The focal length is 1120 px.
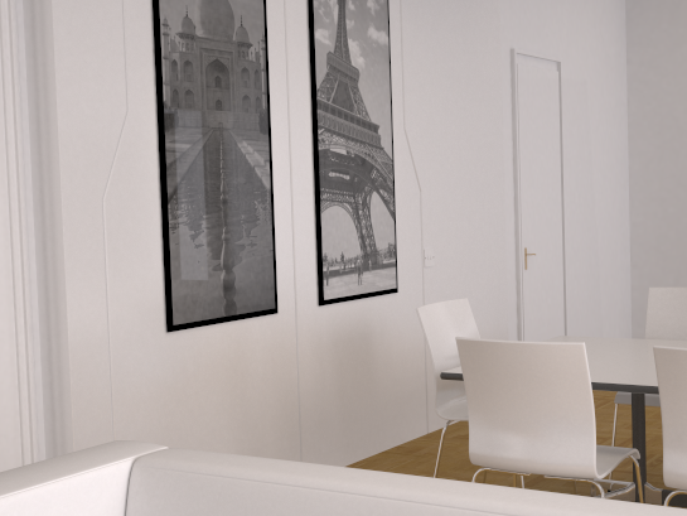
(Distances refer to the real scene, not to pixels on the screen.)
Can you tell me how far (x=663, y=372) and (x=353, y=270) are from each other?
104 inches

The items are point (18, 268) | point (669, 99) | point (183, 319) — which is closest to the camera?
point (18, 268)

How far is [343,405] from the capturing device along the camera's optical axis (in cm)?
593

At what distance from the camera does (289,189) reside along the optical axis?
553cm

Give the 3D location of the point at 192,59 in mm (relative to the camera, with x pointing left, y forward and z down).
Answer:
(663, 4903, -867)

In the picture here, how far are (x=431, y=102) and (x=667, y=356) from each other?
138 inches

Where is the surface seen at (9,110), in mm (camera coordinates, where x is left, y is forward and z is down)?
(1276, 4274, -564)

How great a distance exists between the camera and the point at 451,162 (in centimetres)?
695

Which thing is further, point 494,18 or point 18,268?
point 494,18

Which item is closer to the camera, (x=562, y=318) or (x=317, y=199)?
(x=317, y=199)

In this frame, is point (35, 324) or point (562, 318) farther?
point (562, 318)

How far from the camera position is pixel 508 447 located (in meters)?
3.88

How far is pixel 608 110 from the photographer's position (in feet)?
31.7

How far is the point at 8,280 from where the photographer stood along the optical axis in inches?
169

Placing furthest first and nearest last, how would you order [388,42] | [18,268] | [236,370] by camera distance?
[388,42]
[236,370]
[18,268]

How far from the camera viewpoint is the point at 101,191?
14.7 feet

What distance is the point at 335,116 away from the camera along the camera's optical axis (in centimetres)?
584

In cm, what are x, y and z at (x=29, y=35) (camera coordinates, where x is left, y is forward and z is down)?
(122, 434, -86)

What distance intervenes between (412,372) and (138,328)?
231cm

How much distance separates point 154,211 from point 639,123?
6.40 metres

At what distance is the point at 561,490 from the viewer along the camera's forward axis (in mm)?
5327

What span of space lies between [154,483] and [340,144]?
3586 millimetres

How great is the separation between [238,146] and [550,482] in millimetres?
2222
